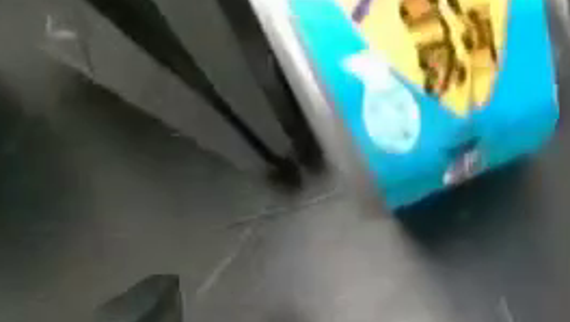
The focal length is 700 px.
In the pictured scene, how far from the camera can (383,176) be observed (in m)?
0.097

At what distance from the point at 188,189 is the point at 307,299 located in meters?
0.039

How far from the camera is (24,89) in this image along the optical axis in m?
0.188

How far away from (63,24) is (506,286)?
0.095 m

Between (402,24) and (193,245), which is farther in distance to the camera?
(193,245)

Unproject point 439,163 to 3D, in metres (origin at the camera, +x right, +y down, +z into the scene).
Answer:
(0.022, 0.000, 0.098)

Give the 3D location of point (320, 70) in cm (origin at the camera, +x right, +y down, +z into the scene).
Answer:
(0.5, -1.2, 9.2)

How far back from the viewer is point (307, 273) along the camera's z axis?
0.478 ft

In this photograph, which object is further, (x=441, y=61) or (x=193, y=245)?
(x=193, y=245)

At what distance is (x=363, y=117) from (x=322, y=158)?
0.061 m

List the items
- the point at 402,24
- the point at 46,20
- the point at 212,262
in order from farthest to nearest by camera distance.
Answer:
the point at 212,262, the point at 46,20, the point at 402,24

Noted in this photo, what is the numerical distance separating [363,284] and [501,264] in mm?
28

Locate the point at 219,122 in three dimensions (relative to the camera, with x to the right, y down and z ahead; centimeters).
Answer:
(-1.2, -0.7, 13.7)

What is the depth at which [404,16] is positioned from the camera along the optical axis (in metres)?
0.090

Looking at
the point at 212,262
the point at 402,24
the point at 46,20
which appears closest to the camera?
the point at 402,24

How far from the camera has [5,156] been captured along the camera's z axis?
18.2cm

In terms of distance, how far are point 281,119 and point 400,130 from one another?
0.167 ft

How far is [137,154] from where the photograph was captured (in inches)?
6.69

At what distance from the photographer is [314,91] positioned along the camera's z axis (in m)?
0.091

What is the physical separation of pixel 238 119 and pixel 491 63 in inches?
2.29

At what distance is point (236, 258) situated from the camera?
15.2 centimetres

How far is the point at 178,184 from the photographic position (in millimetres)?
163

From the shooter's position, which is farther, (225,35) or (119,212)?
(119,212)
